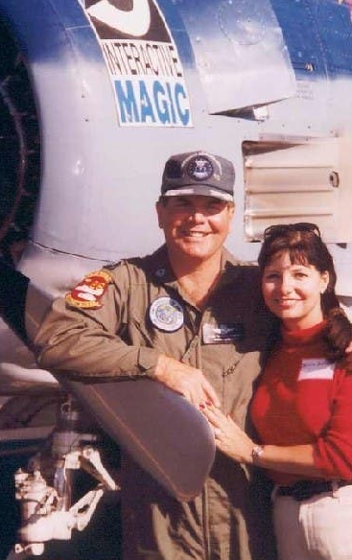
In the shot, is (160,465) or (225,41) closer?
(160,465)

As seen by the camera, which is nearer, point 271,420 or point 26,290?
point 271,420

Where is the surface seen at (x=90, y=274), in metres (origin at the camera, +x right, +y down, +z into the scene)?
(-0.26, -0.02, 3.00)

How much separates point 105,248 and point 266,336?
2.28 ft

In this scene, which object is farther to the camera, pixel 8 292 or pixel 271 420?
pixel 8 292

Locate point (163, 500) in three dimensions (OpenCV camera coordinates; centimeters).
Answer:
(-4, 64, 291)

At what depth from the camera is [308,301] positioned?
2.85 m

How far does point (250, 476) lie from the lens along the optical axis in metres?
2.91

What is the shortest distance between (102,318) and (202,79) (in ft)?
3.29

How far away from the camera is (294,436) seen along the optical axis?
2.78 m

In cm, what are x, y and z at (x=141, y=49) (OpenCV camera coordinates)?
(-11, -77, 334)

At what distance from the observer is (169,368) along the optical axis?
2.83 m

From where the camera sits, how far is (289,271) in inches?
112

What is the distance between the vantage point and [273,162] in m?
3.64

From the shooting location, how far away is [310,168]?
3698 mm

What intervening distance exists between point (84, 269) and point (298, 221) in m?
0.83

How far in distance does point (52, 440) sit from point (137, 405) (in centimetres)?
85

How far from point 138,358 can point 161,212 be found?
1.62 ft

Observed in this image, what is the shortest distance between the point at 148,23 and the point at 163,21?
0.21ft

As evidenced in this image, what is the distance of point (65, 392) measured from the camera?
3895mm

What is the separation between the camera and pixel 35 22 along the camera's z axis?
10.8 ft
